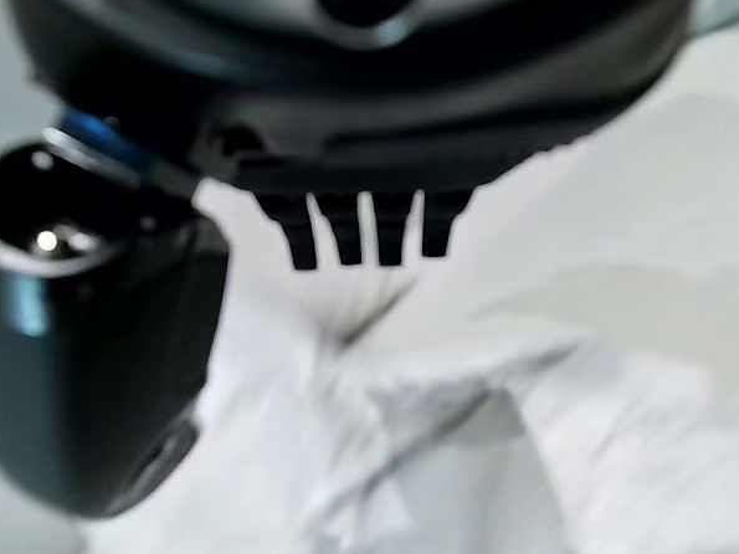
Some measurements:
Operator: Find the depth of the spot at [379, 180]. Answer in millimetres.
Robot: 74 millimetres.
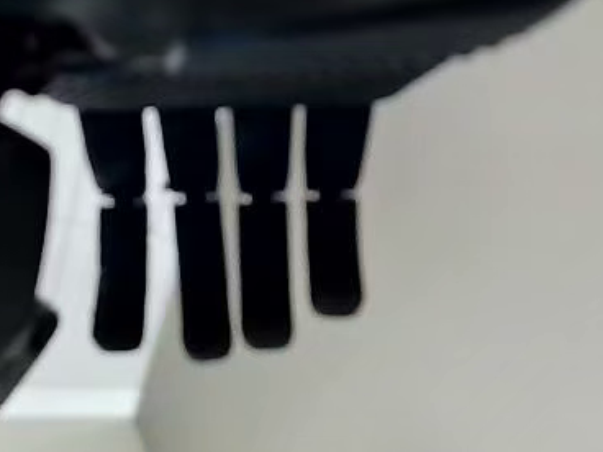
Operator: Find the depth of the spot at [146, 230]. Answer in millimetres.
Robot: 120 millimetres.
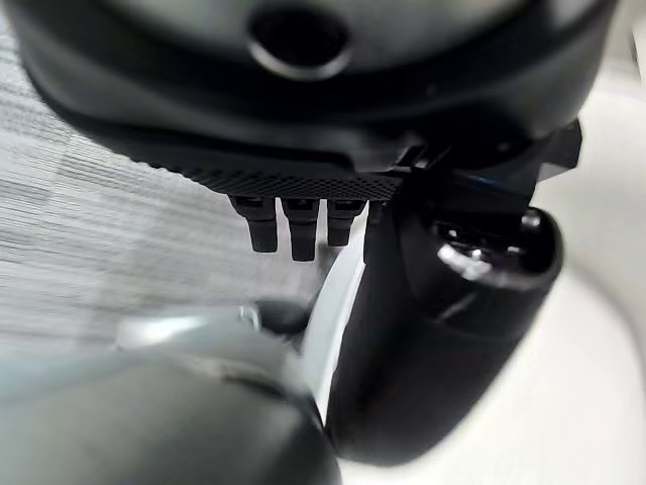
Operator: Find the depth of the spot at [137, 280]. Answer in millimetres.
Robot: 545 millimetres.
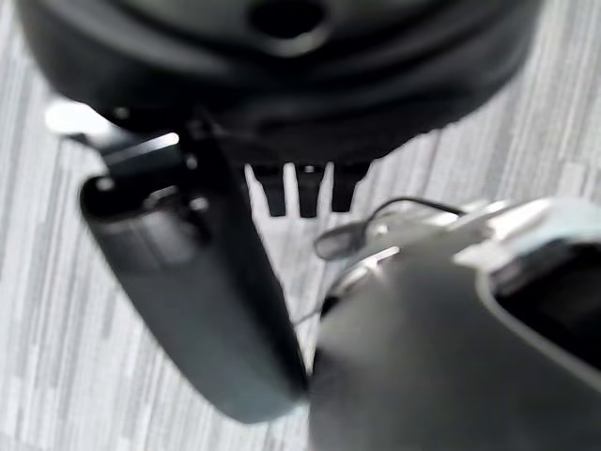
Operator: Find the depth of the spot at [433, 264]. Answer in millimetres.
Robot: 118 millimetres.
